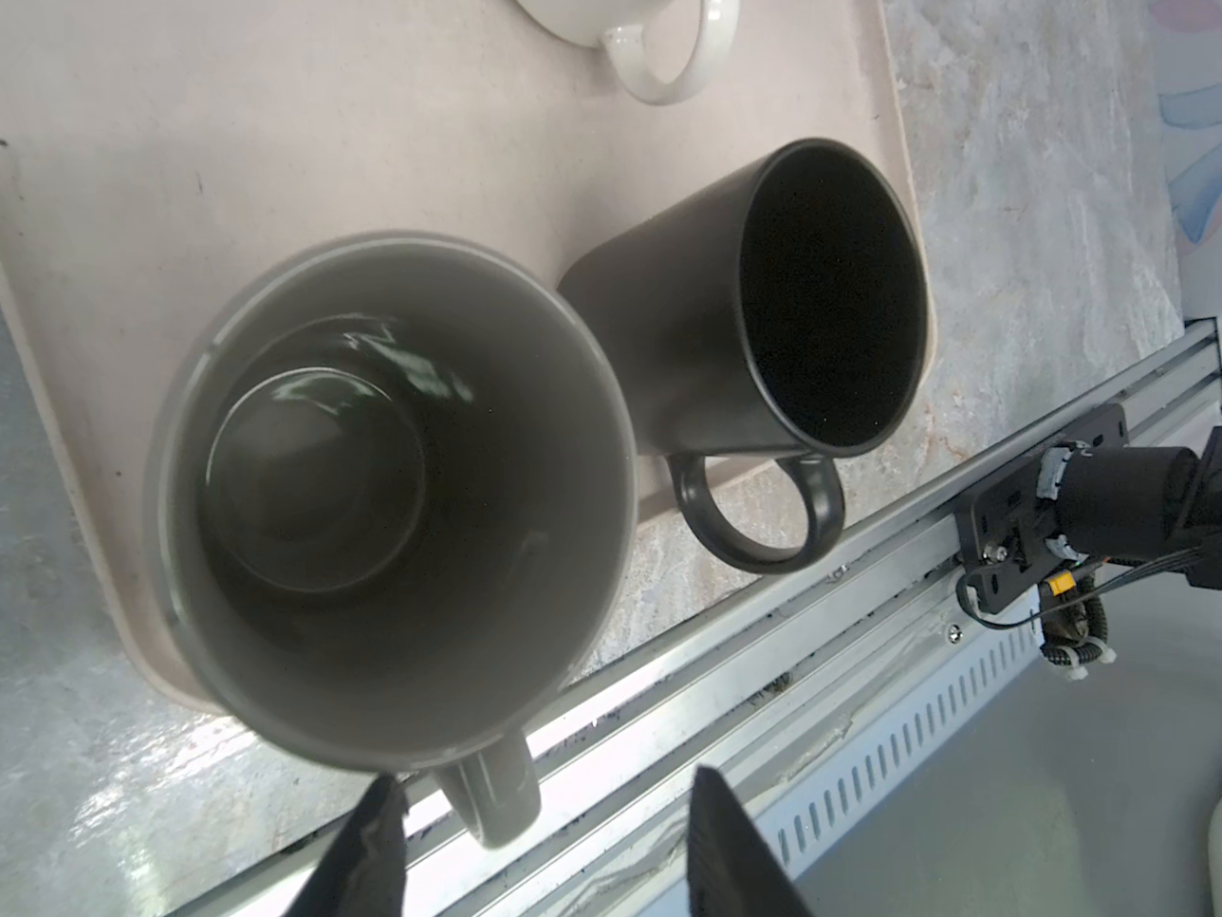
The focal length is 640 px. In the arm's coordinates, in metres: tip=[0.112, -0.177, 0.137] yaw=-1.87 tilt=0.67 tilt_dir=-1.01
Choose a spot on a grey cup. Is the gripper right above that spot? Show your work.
Grey cup: at (388, 502)
Where the gripper would land: (346, 620)
Offset right in the picture ≈ 0.010 m
Offset up in the picture ≈ 0.036 m
Picture right, in the arm's axes = (cos(yaw), sin(yaw)) = (cos(-1.87), sin(-1.87)) = (-0.295, -0.956)
Picture up, in the arm's axes = (-sin(yaw), cos(yaw)) = (0.956, -0.295)
Move = offset right × picture right + offset up × picture up = 0.010 × (-0.295, -0.956) + 0.036 × (0.956, -0.295) = (0.031, -0.020) m
Target = tip + move = (0.112, -0.177) + (0.031, -0.020) = (0.143, -0.197) m
Length of the move = √(0.031² + (-0.020)²) = 0.037 m
Lined up (within 0.02 m)? 0.037 ≥ 0.02, so no
